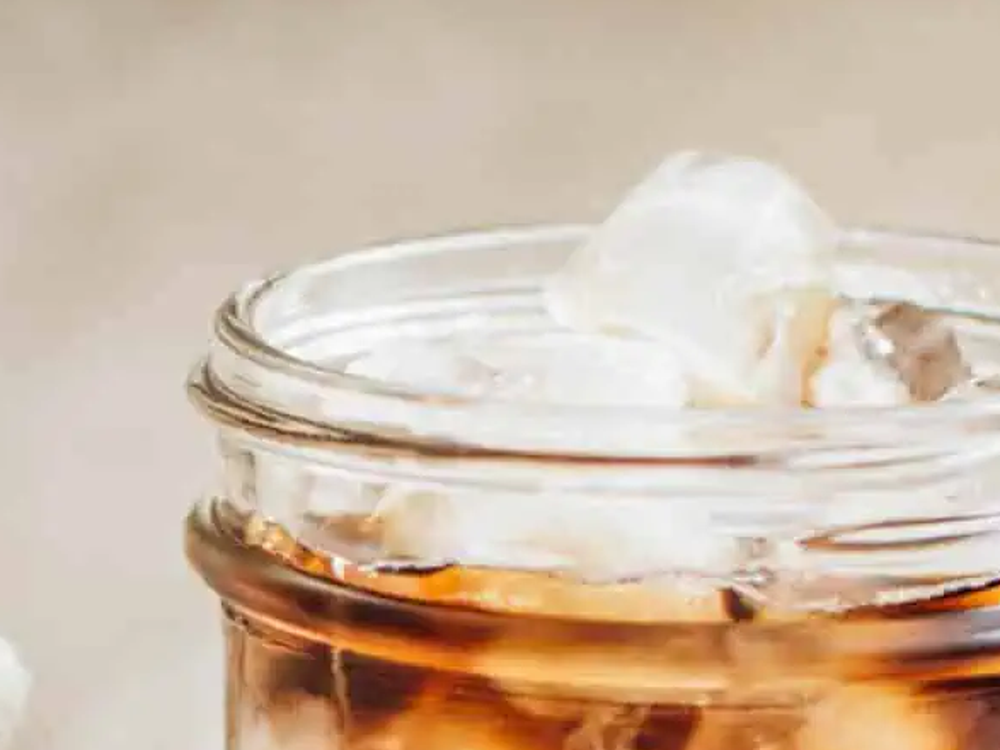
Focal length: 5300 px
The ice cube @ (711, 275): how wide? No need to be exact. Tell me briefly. That'd be about 0.02 m.
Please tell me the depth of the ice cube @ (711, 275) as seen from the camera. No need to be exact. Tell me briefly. Roughly 0.44 m.
